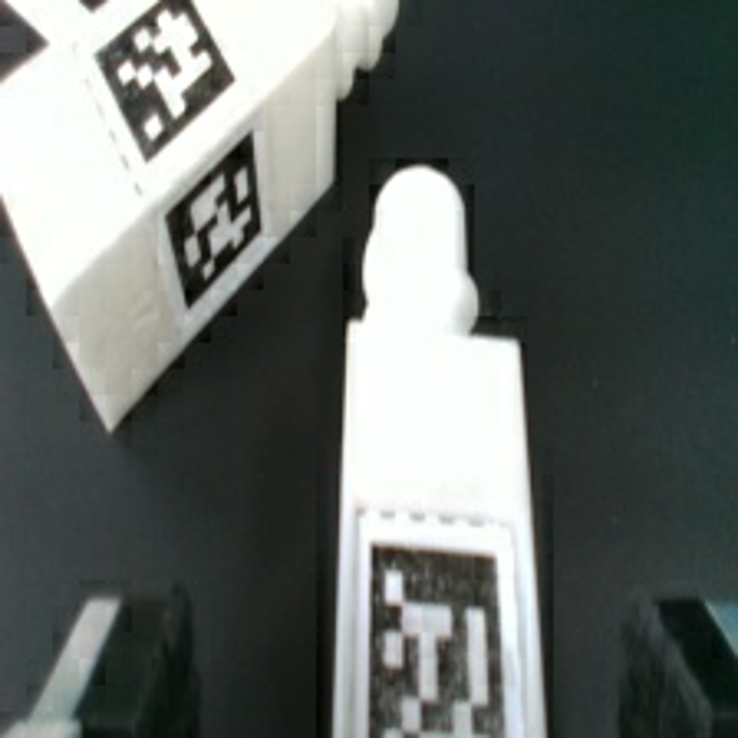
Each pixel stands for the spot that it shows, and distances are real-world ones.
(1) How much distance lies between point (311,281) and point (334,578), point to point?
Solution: My estimate is 4.1cm.
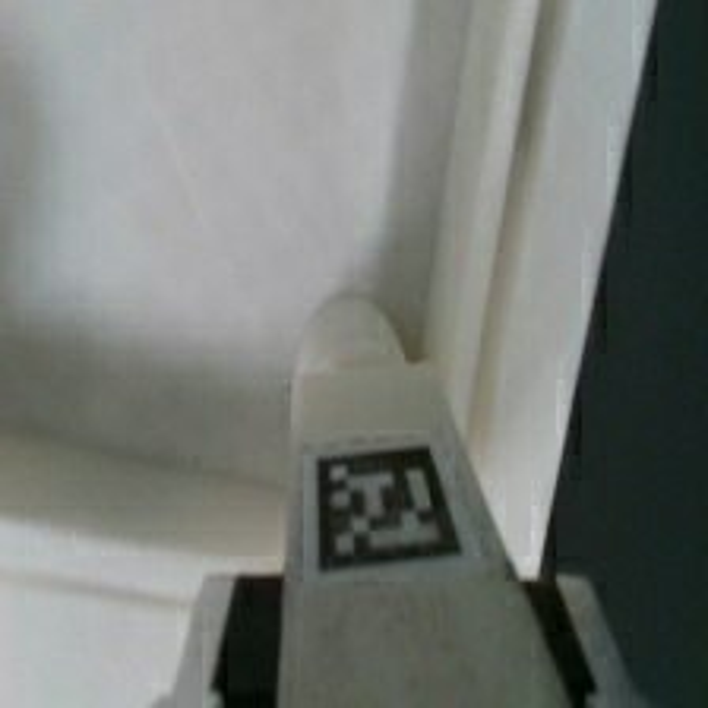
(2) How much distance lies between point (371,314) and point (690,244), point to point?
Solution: My estimate is 10.0cm.
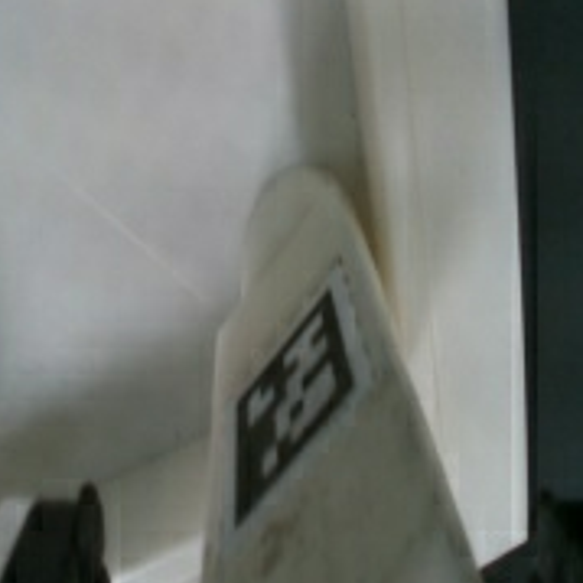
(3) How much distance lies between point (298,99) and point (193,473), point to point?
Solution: My estimate is 6.2cm.
